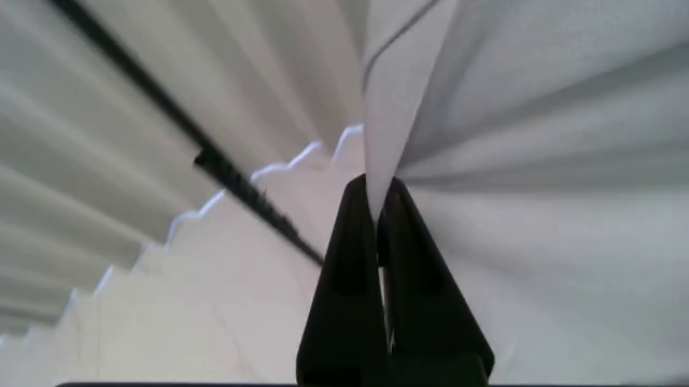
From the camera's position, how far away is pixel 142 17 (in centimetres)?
83.4

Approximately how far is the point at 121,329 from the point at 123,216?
42.6 centimetres

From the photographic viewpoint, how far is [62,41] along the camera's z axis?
2.578 feet

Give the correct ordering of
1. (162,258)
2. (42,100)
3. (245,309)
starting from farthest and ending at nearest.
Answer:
1. (162,258)
2. (245,309)
3. (42,100)

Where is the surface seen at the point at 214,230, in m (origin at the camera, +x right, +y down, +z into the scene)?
(-0.493, 0.140, 1.346)

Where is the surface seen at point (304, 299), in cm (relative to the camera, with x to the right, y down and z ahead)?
(-11.9, 32.9, 109.0)

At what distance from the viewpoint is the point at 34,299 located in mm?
1298

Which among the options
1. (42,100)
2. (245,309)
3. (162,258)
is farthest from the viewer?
(162,258)

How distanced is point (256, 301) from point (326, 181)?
19.09 inches

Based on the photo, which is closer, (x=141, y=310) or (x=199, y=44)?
(x=199, y=44)

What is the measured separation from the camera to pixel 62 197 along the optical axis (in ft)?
3.38

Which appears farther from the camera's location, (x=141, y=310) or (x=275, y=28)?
(x=141, y=310)

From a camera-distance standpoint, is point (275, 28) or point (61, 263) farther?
point (61, 263)

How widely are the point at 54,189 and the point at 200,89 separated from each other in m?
0.52

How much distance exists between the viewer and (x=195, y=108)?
1068 mm

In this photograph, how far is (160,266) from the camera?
134.6cm

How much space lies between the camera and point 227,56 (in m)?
0.99

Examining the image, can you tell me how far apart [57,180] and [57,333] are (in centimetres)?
73.4

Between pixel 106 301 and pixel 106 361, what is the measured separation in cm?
23.6

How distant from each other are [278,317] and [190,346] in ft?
1.06

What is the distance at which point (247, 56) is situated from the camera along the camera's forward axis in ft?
3.33

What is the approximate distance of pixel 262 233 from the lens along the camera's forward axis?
1.27 metres

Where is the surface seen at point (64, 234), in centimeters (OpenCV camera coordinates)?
(-91.4, 13.3, 113.1)
